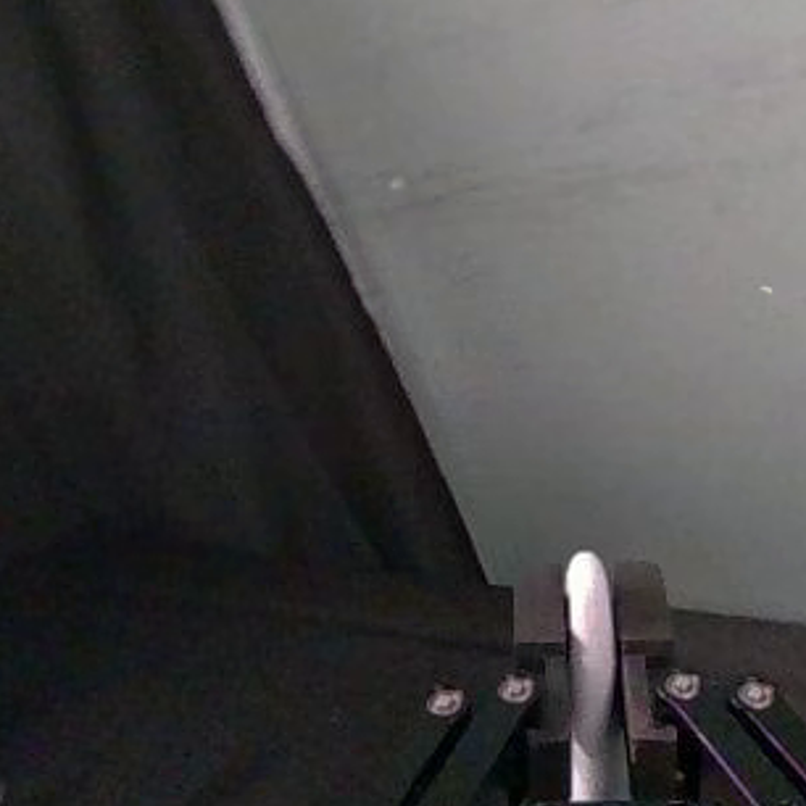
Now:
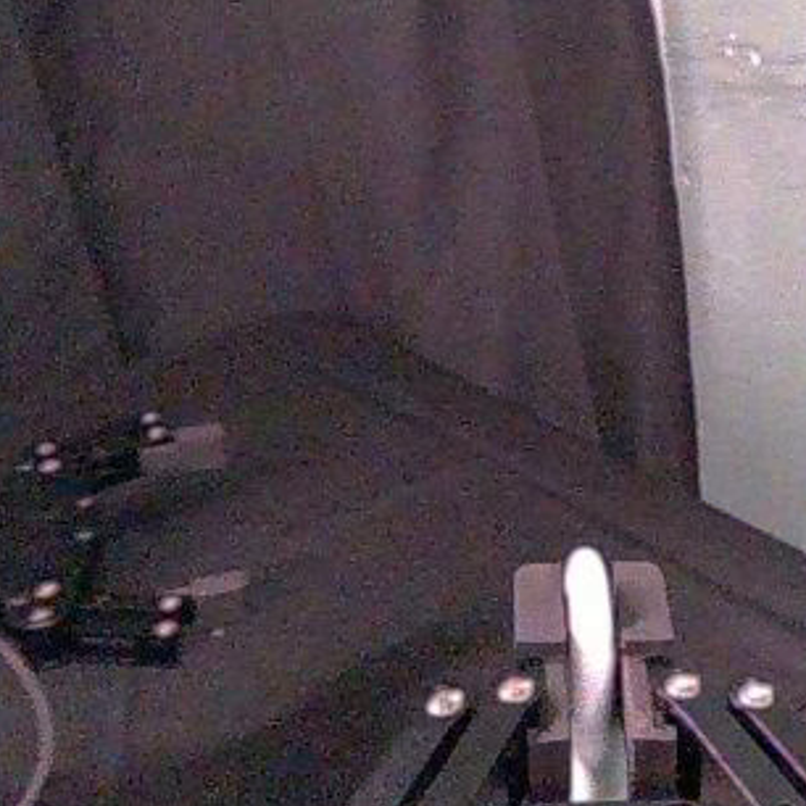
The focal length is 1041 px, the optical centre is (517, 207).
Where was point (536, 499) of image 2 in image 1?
[286, 631]
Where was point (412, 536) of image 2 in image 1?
[181, 707]
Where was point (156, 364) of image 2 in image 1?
out of view
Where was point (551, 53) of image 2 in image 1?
[220, 227]
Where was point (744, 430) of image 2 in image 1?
[499, 504]
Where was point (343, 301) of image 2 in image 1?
[89, 516]
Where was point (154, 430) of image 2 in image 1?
out of view
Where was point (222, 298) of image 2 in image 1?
out of view
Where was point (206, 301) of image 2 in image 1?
out of view
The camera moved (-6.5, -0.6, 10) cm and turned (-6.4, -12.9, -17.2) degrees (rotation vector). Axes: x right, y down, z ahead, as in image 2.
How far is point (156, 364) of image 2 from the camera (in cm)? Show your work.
Match in image 1: out of view, so can't triangulate
Depth by eye ≈ 84.1 cm
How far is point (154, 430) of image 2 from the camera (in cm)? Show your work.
Match in image 1: out of view, so can't triangulate
Depth by eye ≈ 43.6 cm
